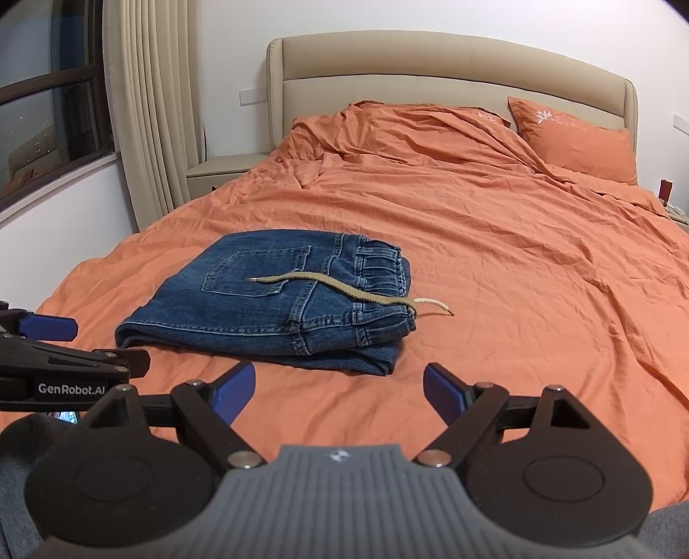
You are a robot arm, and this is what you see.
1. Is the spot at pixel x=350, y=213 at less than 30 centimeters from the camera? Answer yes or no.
No.
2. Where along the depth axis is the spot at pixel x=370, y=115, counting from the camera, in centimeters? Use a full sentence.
Relative to the camera, the spot at pixel x=370, y=115 sits at a depth of 109 centimeters.
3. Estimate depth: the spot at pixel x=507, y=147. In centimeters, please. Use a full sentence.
Looking through the camera, the spot at pixel x=507, y=147 is about 98 centimeters away.
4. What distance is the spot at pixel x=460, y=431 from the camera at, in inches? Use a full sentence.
Seen from the camera, the spot at pixel x=460, y=431 lies at a depth of 3 inches.
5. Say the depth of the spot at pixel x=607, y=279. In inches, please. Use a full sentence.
The distance from the camera to the spot at pixel x=607, y=279 is 17 inches.
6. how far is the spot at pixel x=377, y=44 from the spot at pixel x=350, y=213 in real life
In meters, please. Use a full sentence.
The vector from the spot at pixel x=350, y=213 to the spot at pixel x=377, y=44 has a length of 1.12 meters.
